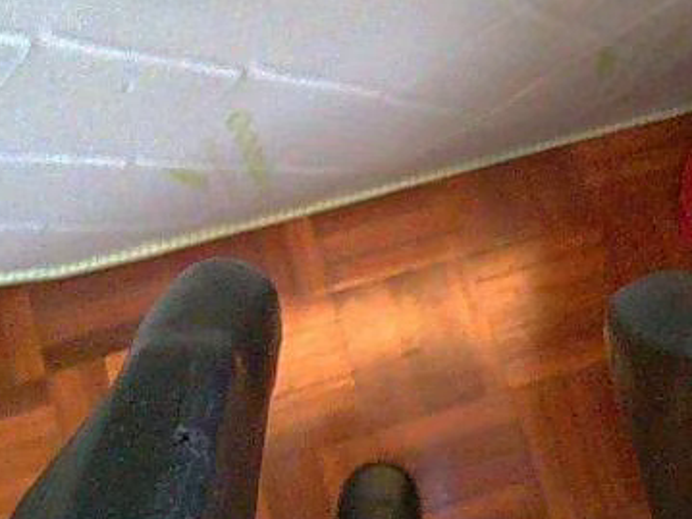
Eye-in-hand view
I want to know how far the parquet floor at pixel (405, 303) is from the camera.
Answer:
Around 0.691 metres.
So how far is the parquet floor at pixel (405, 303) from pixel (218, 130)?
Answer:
I get 0.279 metres.
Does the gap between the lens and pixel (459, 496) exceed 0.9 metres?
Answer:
No
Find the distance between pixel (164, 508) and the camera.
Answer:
Maybe 0.061 metres.
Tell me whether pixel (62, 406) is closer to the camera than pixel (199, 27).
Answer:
No
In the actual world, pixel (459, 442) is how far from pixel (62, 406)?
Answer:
Estimated: 0.338 metres.
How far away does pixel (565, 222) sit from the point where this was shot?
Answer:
That's 0.702 metres.
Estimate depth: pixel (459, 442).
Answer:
That's 0.671 metres.
